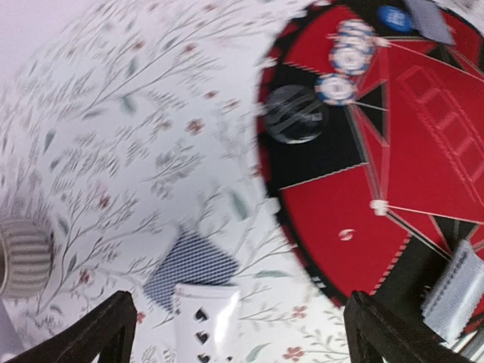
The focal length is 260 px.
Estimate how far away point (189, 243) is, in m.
0.233
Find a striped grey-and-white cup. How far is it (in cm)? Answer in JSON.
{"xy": [26, 243], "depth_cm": 20.4}
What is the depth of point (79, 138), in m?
0.270
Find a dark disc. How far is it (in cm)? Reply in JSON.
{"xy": [296, 115], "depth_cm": 24.1}
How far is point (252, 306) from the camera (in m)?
0.220
